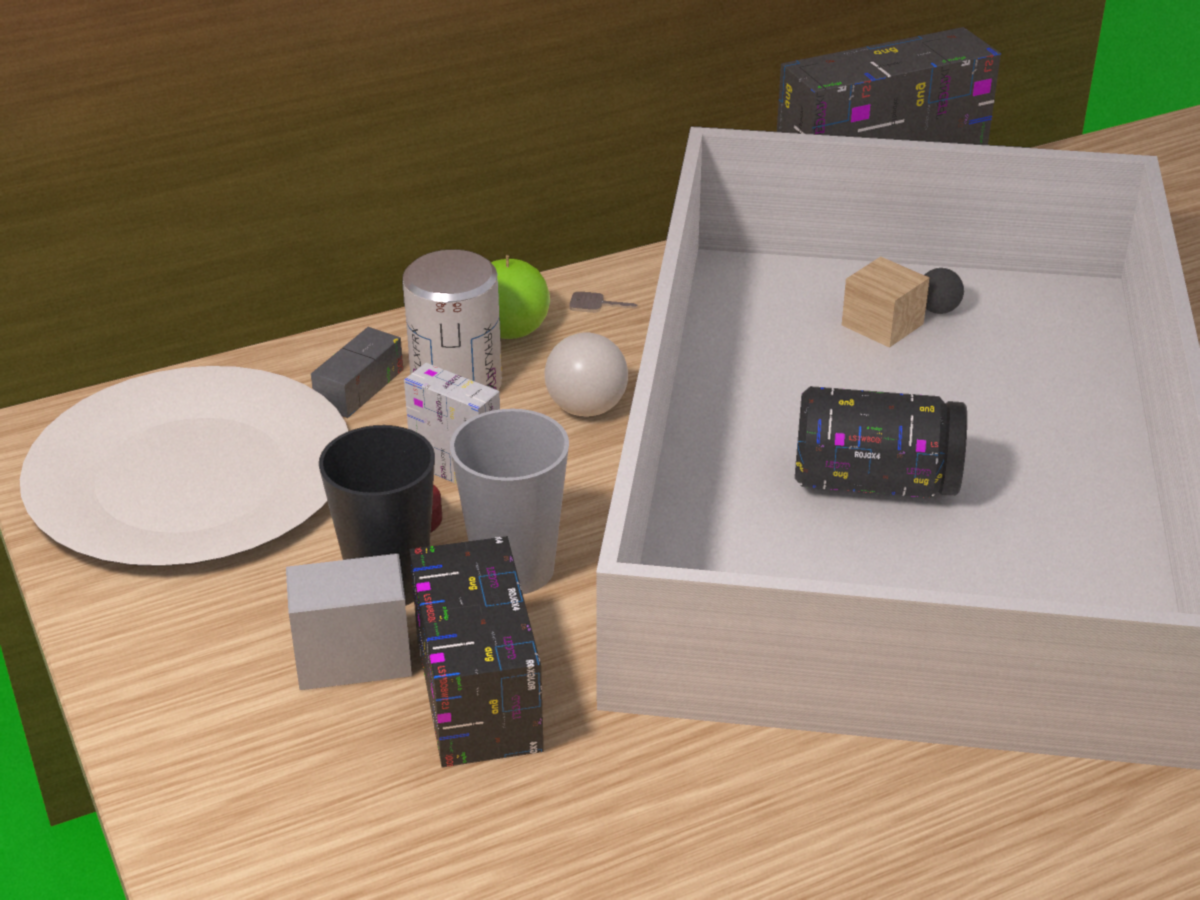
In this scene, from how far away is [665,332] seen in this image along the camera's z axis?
136.0 centimetres

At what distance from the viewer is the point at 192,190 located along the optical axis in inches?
69.65

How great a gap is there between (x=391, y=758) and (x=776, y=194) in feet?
2.242

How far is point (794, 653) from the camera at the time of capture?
3.733ft

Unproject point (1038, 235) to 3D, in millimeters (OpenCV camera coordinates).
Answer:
(387, -189, 1598)

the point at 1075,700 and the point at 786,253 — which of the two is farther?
the point at 786,253

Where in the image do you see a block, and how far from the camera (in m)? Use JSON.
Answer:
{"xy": [348, 621], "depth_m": 1.177}

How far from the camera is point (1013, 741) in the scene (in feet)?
3.798

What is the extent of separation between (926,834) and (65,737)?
127.1 cm

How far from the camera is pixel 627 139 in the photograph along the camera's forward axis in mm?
1966

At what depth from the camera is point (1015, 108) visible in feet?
7.206

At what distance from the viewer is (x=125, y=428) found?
143.0 centimetres

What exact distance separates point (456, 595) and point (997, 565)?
1.321 ft

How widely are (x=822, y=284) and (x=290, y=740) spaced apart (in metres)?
0.677

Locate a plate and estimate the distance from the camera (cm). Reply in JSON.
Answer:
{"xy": [181, 465], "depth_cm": 139.6}

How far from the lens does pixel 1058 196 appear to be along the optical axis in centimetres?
157.2

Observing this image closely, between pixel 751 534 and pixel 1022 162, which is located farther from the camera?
pixel 1022 162

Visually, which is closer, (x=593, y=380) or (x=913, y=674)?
(x=913, y=674)

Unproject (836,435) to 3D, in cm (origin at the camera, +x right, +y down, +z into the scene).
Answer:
(17.3, -1.1, 132.3)
